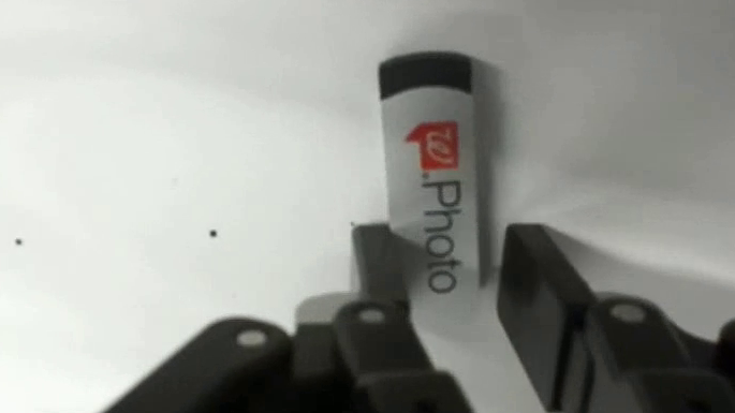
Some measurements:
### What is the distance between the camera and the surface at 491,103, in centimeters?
Approximately 16.4cm

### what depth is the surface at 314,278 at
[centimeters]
Approximately 18.0cm

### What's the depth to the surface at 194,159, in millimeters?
Approximately 174mm

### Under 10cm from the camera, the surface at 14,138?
Nope

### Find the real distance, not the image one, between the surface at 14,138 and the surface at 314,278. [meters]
Approximately 0.075m

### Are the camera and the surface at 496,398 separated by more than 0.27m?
Nope

